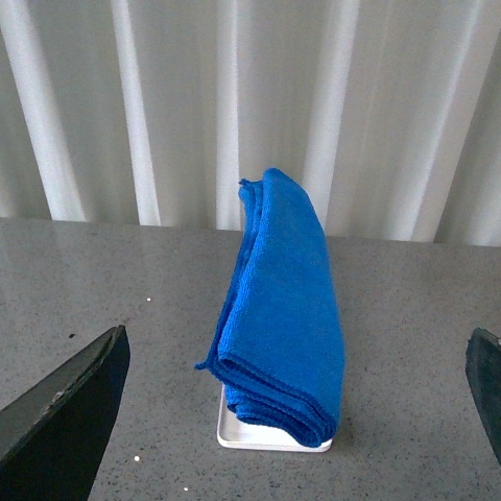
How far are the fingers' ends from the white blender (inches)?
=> not in the image
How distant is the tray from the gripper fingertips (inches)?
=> 12.5
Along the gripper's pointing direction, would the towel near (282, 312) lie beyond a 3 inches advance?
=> yes
